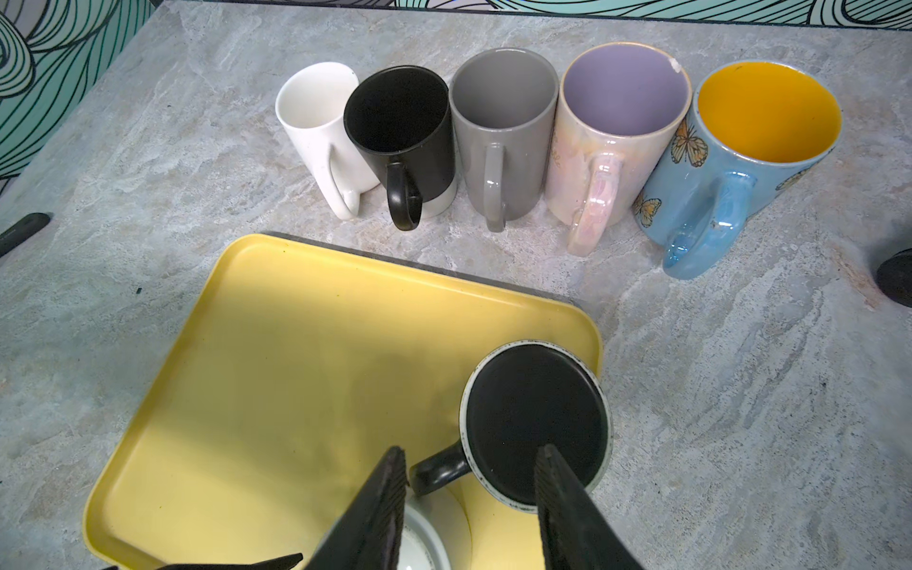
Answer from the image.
distance camera the plain grey mug @ (503,133)
Tell me briefly.

Roughly 22.2 centimetres from the viewpoint.

Please work out how wide the blue butterfly mug @ (690,187) is. Tell me briefly.

Roughly 7.6 centimetres.

Not the length, the width: how wide is the plain grey mug @ (503,133)? Tell me briefly.

Approximately 7.5 centimetres.

how long is the thing, the plain grey mug @ (503,133)
Tell me briefly.

Roughly 12.7 centimetres.

Need the closer of the pearly pink mug @ (592,163) and the grey marbled stone-look table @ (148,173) to the camera. Tell me briefly.

The pearly pink mug is closer to the camera.

Which one is more distant from the lens: the tapered black mug @ (400,128) or the blue butterfly mug @ (690,187)? Tell me briefly.

The tapered black mug is the more distant one.

